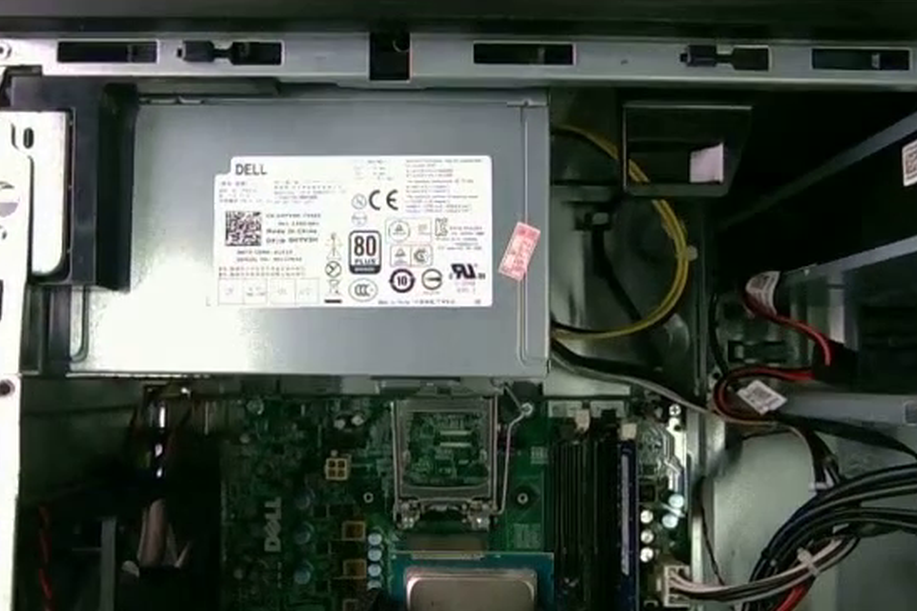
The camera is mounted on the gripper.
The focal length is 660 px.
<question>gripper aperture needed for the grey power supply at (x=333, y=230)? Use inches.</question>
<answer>3.1</answer>
